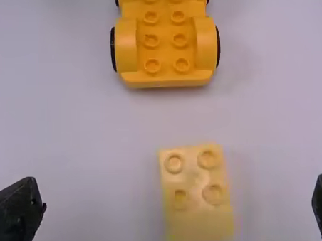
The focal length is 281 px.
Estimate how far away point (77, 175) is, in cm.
15.0
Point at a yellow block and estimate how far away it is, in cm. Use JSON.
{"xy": [197, 201], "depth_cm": 12.9}
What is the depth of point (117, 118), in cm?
16.3
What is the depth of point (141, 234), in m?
0.140
